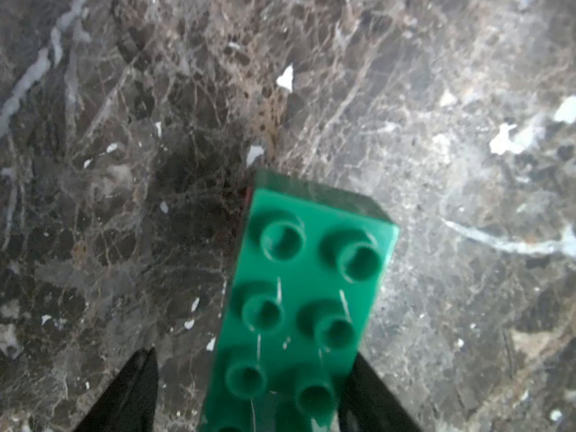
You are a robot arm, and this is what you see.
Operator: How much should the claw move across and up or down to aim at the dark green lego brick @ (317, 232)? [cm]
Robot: right by 1.6 cm / up by 4.5 cm
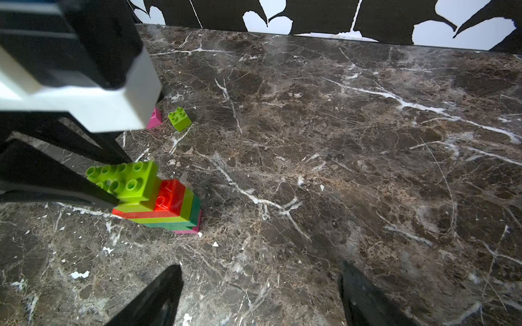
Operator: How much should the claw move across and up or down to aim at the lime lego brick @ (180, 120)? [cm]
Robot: left by 15.0 cm / up by 0.9 cm
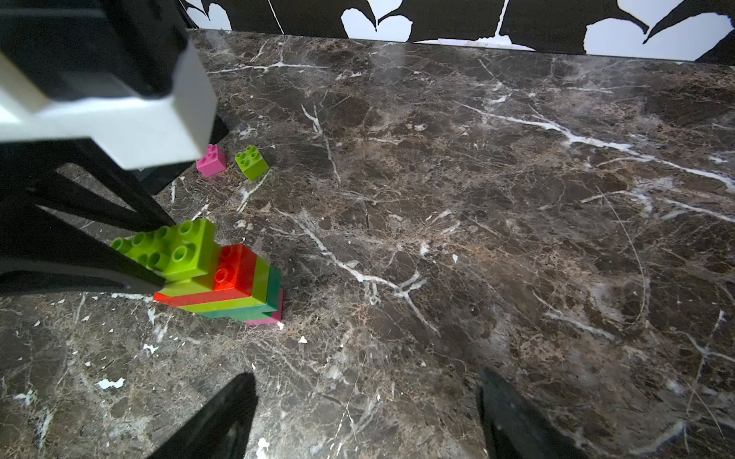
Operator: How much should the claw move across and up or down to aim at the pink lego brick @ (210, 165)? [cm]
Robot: left by 21.7 cm / up by 1.1 cm
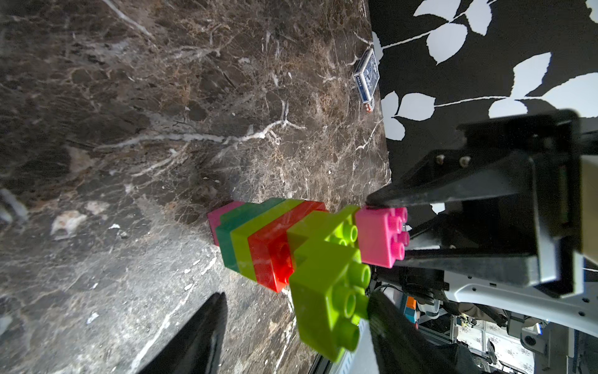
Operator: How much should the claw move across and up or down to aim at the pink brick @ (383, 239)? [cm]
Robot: right by 5.3 cm / up by 0.3 cm
